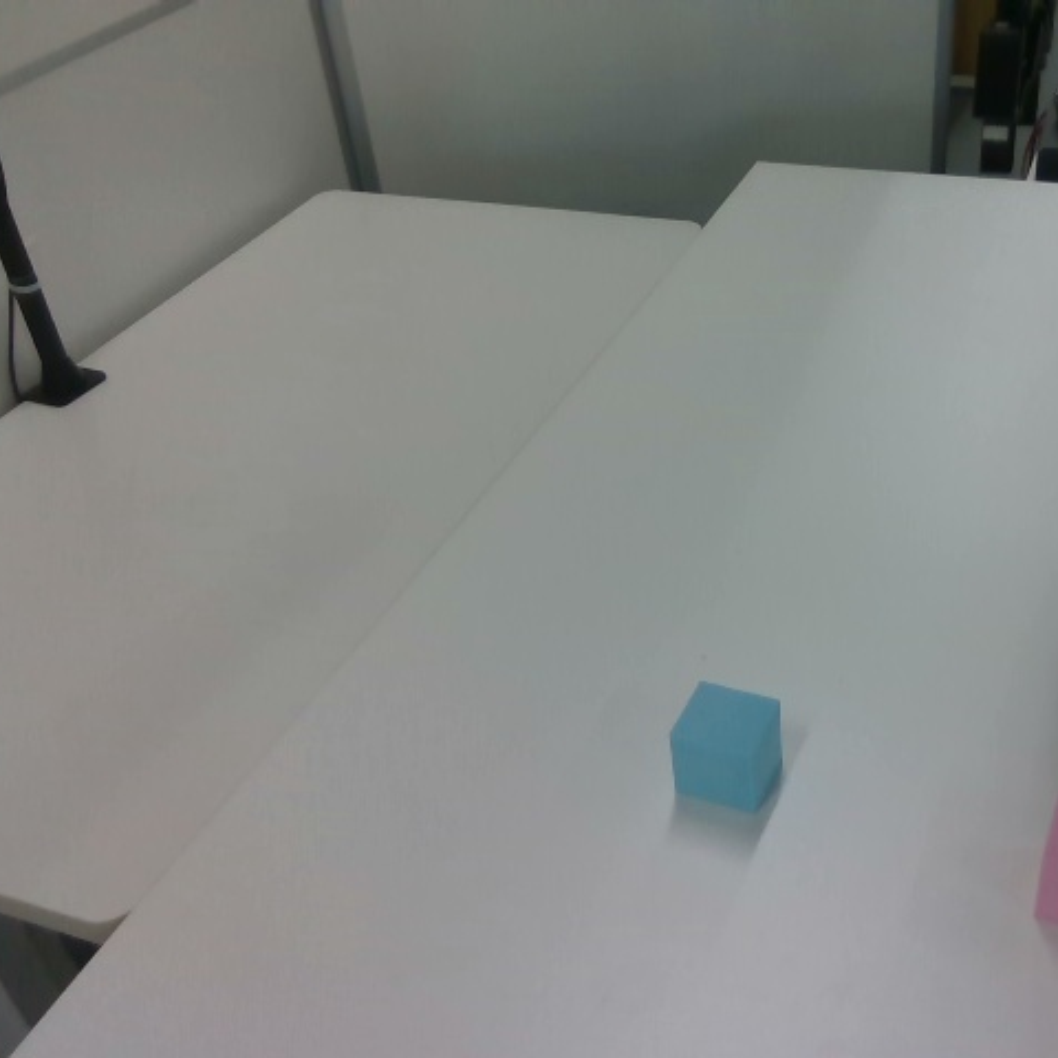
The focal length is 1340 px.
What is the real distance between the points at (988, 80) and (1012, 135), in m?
0.051
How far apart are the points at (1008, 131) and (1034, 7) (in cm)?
8.0
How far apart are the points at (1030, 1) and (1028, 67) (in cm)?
4.1
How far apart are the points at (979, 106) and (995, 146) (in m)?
0.038
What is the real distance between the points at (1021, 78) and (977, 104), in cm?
4.0
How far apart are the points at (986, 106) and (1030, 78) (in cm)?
3.9
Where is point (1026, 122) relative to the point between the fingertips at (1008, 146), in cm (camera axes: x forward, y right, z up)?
2.9, 2.0, 2.6
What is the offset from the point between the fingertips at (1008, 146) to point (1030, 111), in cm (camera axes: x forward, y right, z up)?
2.3, 2.2, 3.2
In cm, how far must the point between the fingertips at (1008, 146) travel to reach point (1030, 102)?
4.7
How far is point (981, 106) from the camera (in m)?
0.879
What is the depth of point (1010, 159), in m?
0.917
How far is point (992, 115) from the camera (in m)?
0.879
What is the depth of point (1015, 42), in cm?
85.2
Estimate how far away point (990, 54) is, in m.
0.862
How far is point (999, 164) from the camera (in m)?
0.915
